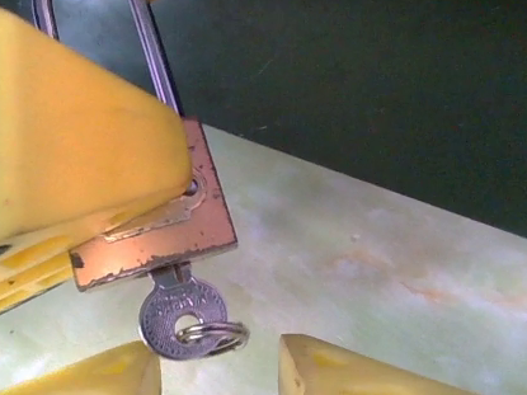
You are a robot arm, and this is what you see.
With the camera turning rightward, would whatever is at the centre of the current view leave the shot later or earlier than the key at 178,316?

later

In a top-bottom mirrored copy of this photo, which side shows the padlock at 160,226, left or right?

left

